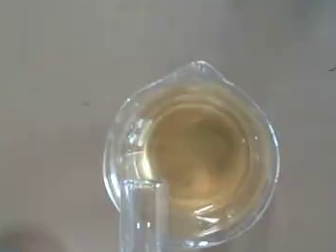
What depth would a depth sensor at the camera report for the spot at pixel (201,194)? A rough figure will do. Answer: 25 centimeters.
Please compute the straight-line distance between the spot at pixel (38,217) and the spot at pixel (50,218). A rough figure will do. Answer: 1 centimeter.
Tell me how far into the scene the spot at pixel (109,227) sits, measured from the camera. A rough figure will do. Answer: 26 centimeters.
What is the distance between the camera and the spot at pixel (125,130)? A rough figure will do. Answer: 20 centimeters.
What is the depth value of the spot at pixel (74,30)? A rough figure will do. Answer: 27 centimeters.
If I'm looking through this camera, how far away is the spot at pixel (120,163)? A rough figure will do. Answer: 21 centimeters.
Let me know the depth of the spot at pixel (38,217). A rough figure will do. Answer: 27 centimeters.
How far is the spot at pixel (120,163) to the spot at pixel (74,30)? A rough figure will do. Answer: 11 centimeters.
